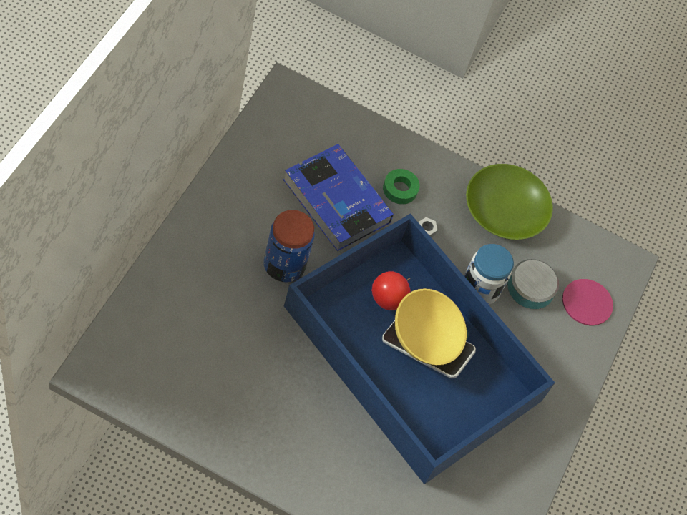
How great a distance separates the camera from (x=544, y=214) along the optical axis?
2377mm

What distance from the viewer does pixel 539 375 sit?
2.16 meters

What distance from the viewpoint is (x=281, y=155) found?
237.6cm

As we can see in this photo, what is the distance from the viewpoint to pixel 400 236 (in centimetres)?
230.2

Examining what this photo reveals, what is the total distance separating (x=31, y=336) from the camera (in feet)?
6.92

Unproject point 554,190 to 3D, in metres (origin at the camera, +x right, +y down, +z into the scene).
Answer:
(0.561, -0.178, 3.524)

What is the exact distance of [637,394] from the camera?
325.7 cm

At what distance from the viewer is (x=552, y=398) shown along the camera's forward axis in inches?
87.40

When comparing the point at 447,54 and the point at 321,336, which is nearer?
the point at 321,336

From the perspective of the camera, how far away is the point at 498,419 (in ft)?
6.89

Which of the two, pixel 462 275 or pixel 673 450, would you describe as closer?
pixel 462 275

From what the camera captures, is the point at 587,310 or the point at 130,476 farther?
the point at 130,476

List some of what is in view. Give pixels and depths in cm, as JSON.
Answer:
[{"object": "bowl", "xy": [509, 201], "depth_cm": 240.2}, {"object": "can", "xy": [533, 284], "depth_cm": 228.5}]

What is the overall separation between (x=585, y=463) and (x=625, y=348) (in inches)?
13.49

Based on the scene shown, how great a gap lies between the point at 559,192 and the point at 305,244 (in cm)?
152.0

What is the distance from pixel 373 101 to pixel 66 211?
172.3 cm

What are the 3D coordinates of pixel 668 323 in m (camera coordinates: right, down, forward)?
(0.827, 0.169, 3.374)

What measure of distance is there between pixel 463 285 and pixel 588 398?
284 mm
